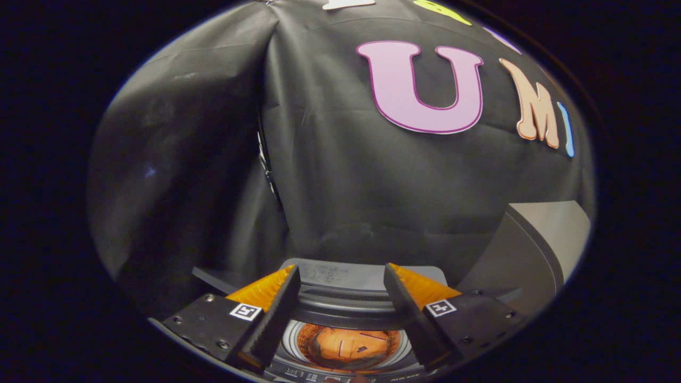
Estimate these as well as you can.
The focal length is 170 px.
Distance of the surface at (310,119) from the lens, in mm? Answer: ~250 mm
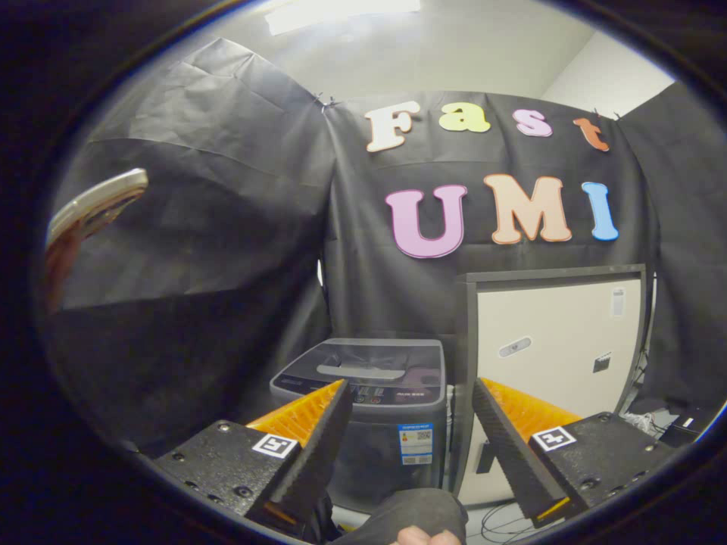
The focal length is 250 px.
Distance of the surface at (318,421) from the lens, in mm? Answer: ~94 mm
